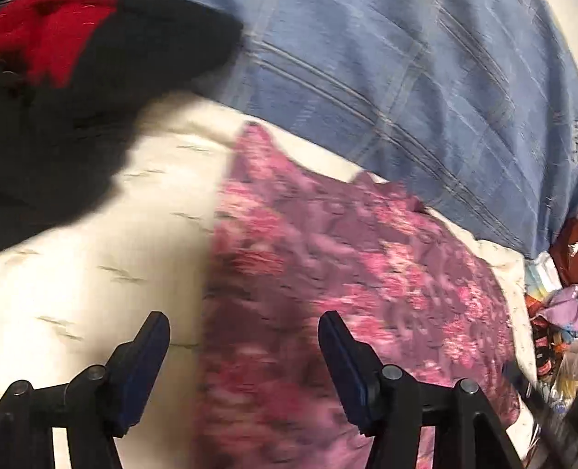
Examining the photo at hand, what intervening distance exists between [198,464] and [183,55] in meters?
0.215

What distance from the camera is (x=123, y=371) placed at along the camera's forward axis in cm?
6.6

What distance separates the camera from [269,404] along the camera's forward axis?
121 mm

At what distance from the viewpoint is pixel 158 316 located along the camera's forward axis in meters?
0.097

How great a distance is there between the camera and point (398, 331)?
191mm

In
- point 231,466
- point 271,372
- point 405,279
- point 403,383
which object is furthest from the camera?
point 405,279

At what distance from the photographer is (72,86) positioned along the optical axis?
0.099 metres

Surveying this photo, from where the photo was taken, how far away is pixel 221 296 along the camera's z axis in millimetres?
140

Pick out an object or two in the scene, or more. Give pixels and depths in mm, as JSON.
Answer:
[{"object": "cream patterned cloth", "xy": [83, 273], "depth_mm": 117}, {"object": "blue checked sheet", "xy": [396, 56], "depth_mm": 185}]

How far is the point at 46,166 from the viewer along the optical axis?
0.102 meters

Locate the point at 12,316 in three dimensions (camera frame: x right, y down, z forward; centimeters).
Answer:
(-13.4, 4.0, 8.4)

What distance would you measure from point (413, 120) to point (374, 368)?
0.741 feet

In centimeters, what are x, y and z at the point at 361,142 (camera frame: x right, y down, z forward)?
(6.5, -8.0, 23.5)

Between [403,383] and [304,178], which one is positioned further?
[304,178]

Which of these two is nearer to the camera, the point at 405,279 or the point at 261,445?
the point at 261,445

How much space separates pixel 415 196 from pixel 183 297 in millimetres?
265

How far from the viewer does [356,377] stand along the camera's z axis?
0.077 meters

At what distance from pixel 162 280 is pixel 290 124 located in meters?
0.149
